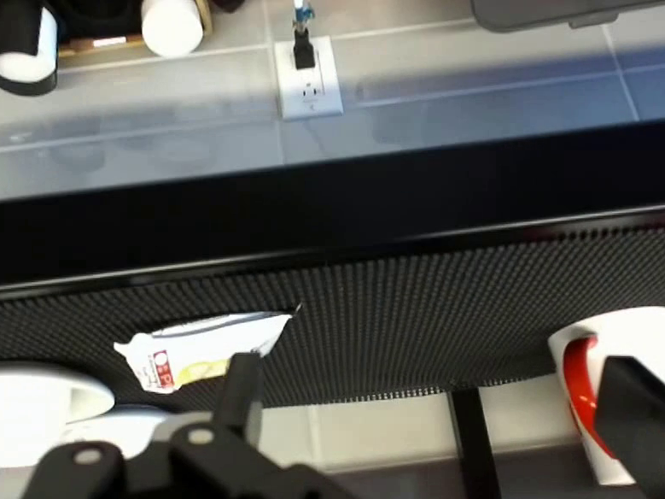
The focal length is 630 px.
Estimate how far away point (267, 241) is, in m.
0.29
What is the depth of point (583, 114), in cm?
71.4
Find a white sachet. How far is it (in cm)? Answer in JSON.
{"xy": [211, 342], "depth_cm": 33.2}
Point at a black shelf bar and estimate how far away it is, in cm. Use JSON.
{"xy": [305, 214], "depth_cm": 28.9}
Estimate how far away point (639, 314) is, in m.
0.42
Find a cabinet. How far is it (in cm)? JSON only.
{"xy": [373, 317], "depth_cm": 37.1}
